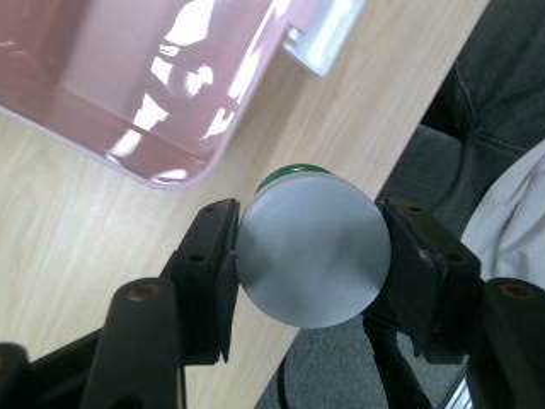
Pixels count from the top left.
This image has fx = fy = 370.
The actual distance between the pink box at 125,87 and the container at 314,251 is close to 241 mm.
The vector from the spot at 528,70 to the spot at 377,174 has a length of 219 mm.
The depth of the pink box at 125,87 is 276 mm.
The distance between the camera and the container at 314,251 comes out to 93 mm.
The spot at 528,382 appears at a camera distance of 51 mm.
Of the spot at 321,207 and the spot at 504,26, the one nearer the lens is the spot at 321,207.
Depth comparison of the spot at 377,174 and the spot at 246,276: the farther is the spot at 377,174.
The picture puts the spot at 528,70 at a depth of 377 mm.
